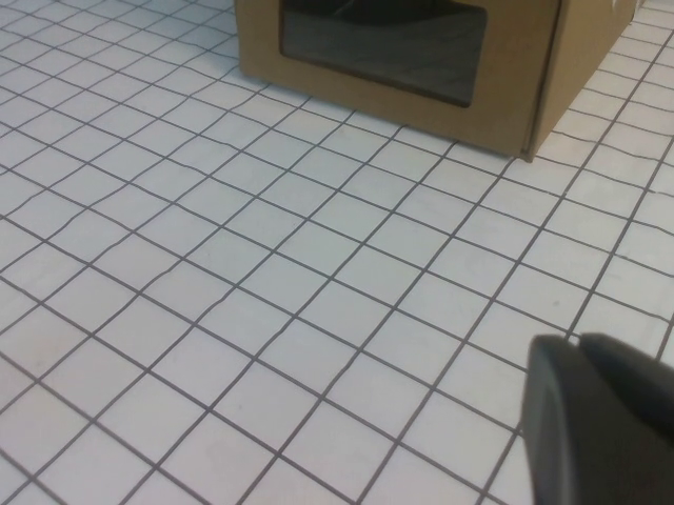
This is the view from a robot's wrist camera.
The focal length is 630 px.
Measured from the camera, the point at 470,442 is 32.8 centimetres away.
The 3D distance between the point at 553,155 and the point at 151,435 comes to 36.0 centimetres.
Of the two, the point at 560,204 and the point at 615,52, the one nearest the camera is the point at 560,204.
